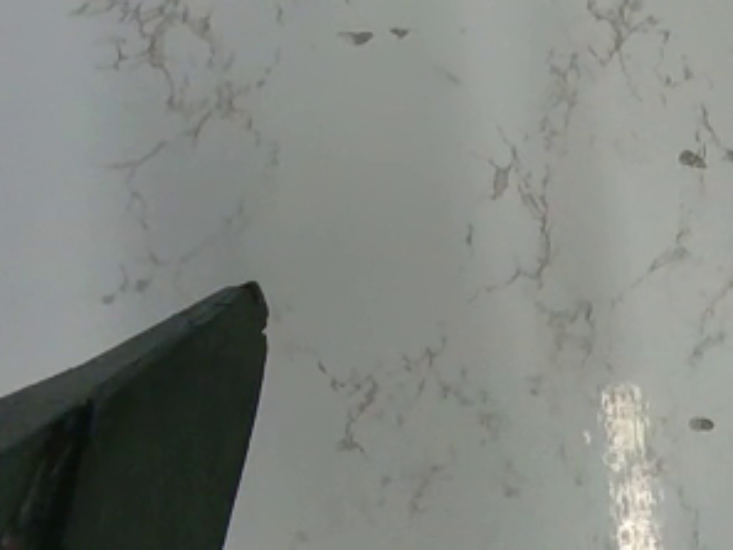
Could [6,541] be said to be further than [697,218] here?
No

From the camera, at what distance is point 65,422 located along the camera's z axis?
100mm

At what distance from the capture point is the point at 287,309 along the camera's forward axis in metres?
0.318

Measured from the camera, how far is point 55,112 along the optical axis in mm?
316

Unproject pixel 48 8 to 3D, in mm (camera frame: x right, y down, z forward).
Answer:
(-98, -84, 317)

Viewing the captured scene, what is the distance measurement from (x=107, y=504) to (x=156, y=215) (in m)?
0.217

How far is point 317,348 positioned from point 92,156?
0.091 metres

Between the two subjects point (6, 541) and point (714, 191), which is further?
point (714, 191)

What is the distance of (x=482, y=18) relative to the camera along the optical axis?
1.089 ft

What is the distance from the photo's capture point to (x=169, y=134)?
318 millimetres

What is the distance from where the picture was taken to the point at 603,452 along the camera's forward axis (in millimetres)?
325

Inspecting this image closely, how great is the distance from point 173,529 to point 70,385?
0.023 metres

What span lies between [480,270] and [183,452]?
0.210m

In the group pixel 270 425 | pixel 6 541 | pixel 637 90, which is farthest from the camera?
pixel 637 90

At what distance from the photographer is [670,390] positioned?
0.329 meters

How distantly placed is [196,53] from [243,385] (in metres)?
0.197

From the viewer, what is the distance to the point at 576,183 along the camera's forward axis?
0.331 metres

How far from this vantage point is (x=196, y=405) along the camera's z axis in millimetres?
129

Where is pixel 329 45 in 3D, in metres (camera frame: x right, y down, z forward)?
(-0.012, -0.077, 0.326)

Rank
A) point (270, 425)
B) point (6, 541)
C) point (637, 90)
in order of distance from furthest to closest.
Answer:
point (637, 90) > point (270, 425) > point (6, 541)

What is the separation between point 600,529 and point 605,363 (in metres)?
0.055

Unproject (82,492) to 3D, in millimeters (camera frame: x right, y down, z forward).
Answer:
(-26, 20, 101)
